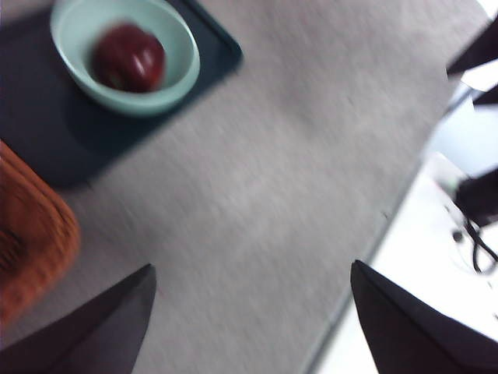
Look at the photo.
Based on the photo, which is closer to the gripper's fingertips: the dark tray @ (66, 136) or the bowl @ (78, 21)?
the dark tray
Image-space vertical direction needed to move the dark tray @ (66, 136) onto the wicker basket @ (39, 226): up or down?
down
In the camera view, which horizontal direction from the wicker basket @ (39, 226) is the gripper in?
right
